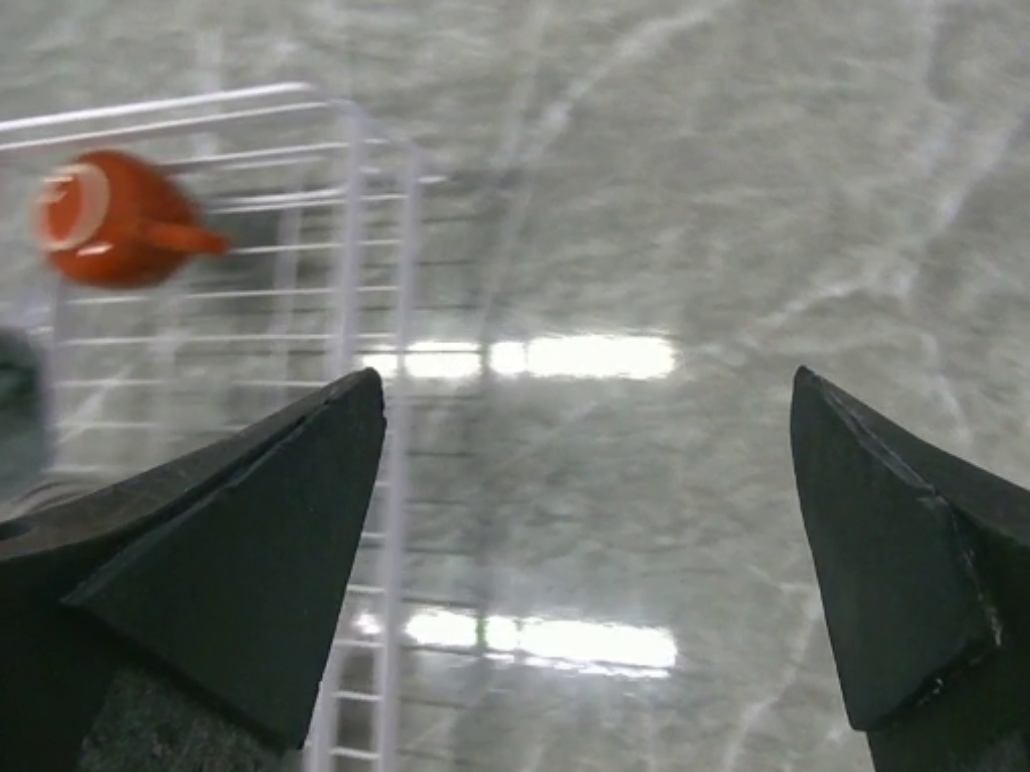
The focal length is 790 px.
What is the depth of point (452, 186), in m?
0.485
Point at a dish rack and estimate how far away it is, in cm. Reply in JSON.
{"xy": [162, 369], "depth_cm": 53.2}
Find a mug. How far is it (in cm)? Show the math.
Pixel: (117, 224)
Edges: (91, 152), (151, 282)
Apparent size = √((151 − 91)² + (282 − 152)²) = 143 px
True size ≈ 7.9 cm
Distance from the camera = focal length × true size ÷ apparent size = 790 × 7.9 ÷ 143 = 43.6 cm
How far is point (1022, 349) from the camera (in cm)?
37.1
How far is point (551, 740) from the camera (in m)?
0.408
